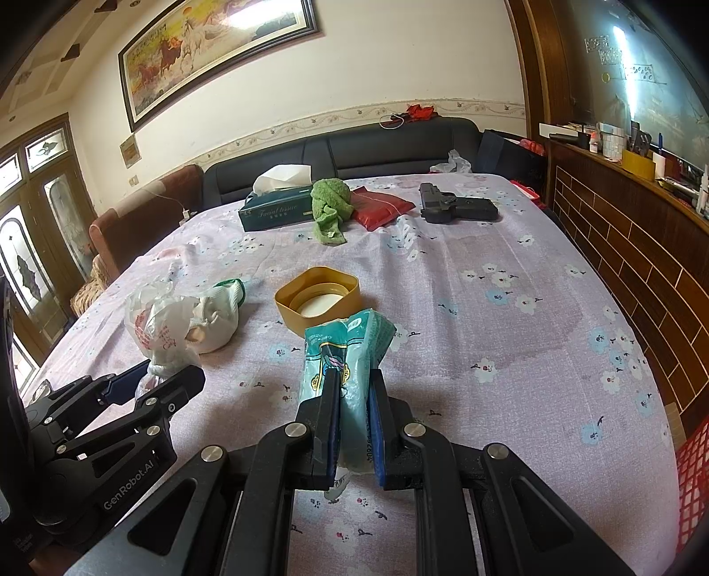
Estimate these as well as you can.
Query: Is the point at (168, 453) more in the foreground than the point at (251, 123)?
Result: Yes
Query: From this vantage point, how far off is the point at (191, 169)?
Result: Around 159.8 cm
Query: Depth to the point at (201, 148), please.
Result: Around 159.3 cm
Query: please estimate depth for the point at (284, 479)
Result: Around 5.6 cm
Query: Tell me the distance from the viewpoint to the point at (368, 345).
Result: Around 10.8 cm
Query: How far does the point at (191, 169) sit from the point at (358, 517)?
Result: Around 221.8 cm
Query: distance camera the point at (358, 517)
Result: Around 11.2 cm
